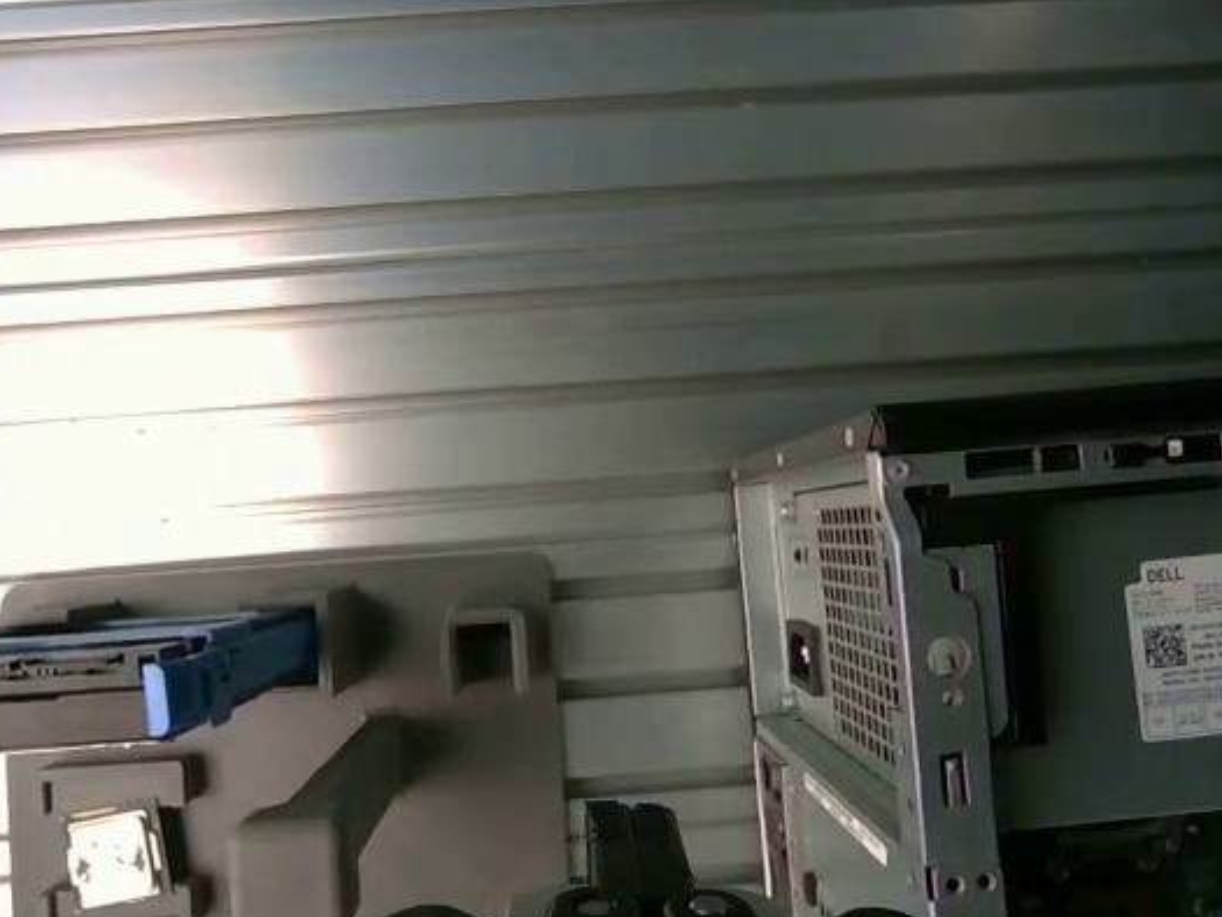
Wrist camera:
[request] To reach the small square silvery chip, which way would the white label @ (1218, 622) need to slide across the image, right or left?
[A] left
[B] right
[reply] A
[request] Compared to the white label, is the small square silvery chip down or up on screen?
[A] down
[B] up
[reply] A
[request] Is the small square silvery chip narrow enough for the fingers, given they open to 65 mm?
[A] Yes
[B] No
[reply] A
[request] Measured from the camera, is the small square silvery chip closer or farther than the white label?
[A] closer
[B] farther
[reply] B
